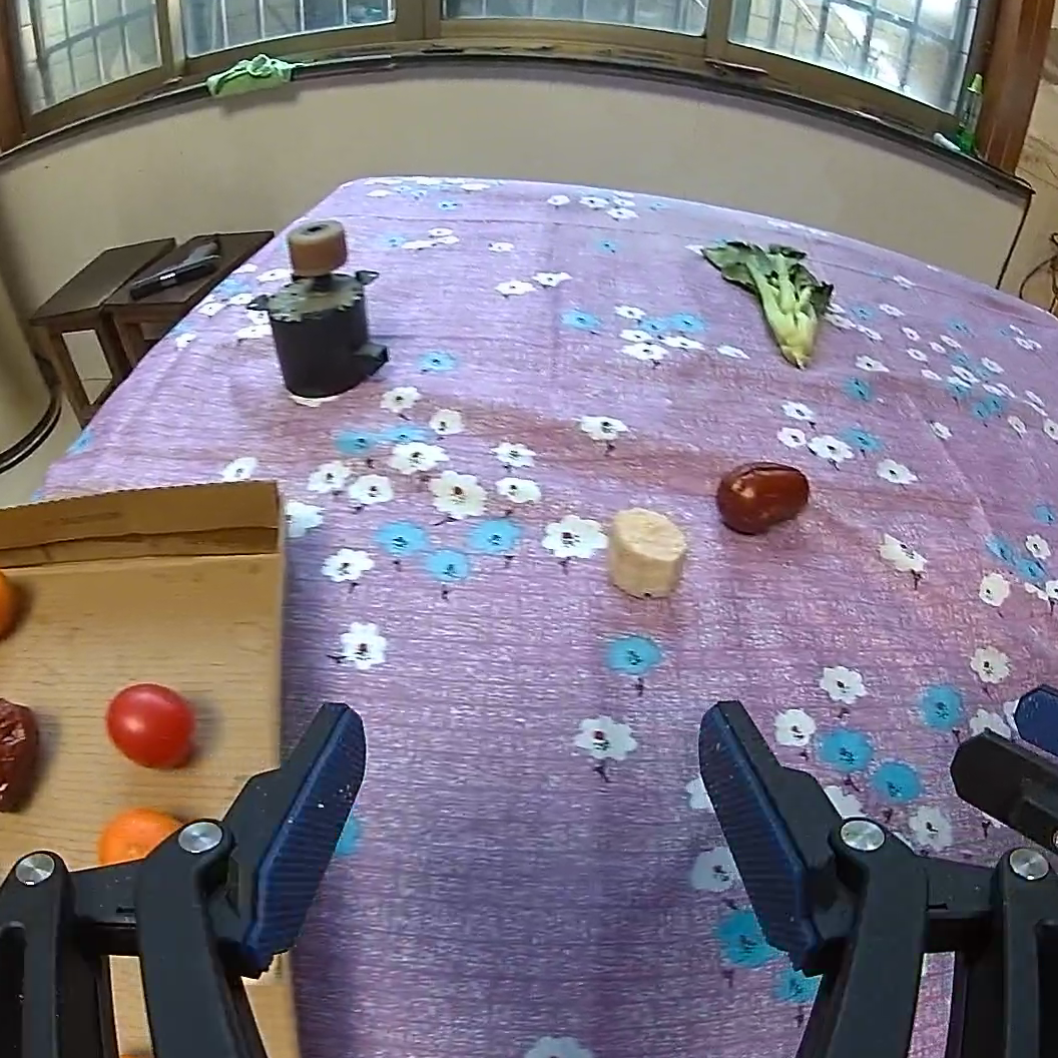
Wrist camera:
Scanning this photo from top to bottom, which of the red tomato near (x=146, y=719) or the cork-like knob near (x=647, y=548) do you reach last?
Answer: the red tomato
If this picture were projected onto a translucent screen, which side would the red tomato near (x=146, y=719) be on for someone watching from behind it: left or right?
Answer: right
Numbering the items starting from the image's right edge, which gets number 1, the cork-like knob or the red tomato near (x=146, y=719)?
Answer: the cork-like knob
